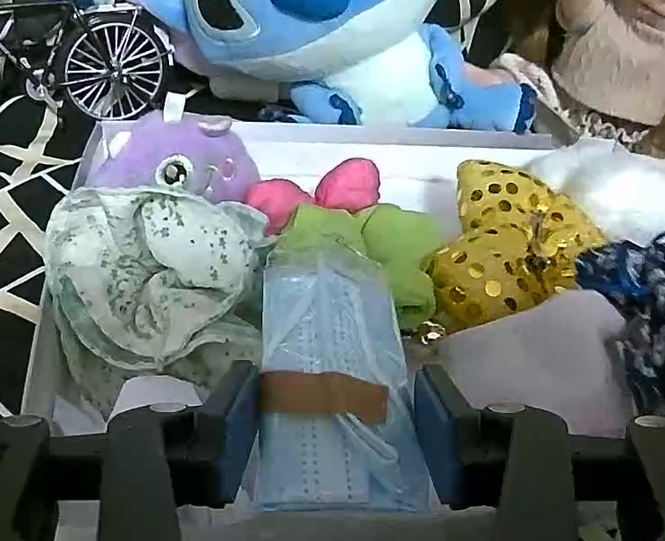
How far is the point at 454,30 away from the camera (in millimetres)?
453

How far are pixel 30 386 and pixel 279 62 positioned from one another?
21.9cm

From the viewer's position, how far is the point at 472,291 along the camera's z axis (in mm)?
238

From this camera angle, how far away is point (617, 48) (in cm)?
37.9

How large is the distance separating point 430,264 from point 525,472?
0.562 ft

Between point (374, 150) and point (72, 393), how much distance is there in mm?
205

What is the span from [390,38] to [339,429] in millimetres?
251

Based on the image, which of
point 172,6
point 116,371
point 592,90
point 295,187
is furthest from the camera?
point 592,90

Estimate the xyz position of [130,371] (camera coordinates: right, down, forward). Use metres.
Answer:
(-0.062, 0.032, 0.199)

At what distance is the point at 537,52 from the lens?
42.4 cm

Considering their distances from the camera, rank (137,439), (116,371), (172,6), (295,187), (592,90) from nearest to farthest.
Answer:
(137,439) → (116,371) → (295,187) → (172,6) → (592,90)

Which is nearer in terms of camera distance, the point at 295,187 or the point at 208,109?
the point at 295,187

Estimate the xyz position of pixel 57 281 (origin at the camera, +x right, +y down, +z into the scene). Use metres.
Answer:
(-0.092, 0.005, 0.210)

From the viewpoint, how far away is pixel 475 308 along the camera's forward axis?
237mm

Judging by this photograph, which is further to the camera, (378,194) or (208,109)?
(208,109)

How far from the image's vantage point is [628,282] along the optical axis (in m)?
0.195

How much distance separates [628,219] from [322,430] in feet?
0.716

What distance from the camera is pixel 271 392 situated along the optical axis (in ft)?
0.477

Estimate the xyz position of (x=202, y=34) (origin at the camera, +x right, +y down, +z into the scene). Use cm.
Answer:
(-7.1, -12.6, 34.0)

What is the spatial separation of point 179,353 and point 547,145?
0.846 ft

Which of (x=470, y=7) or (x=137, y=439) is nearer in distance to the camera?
(x=137, y=439)

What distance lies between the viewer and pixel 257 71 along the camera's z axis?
0.346 metres

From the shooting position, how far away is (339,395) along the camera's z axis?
14.4 centimetres
